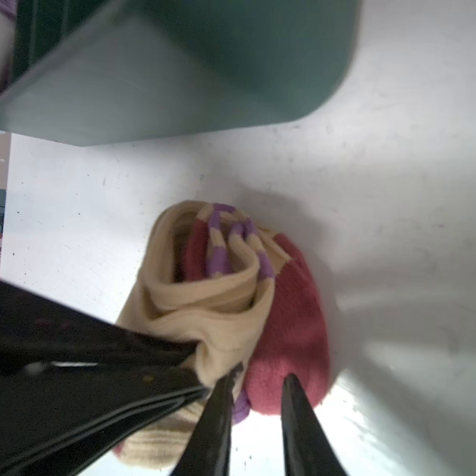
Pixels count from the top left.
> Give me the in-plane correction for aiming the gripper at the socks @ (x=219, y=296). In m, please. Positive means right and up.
(-0.01, 0.03)
